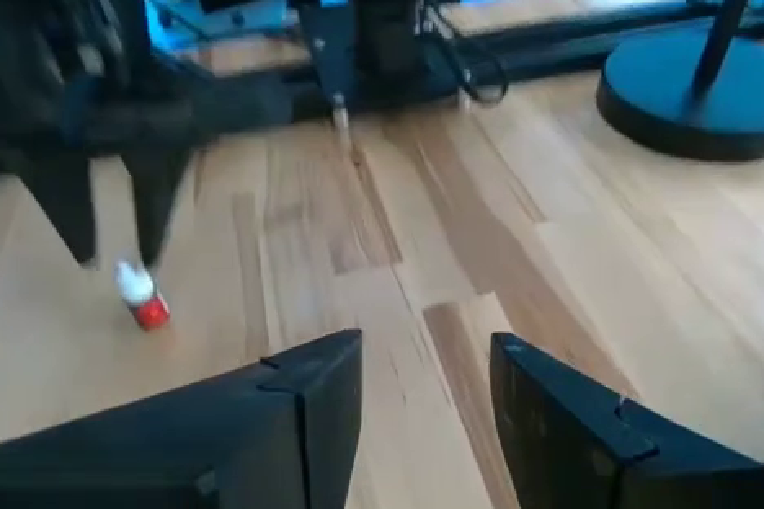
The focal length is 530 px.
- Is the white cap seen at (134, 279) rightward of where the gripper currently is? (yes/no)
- No
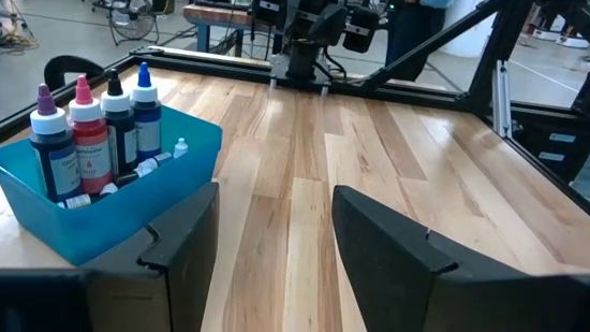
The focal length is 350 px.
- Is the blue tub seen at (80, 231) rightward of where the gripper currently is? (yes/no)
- No
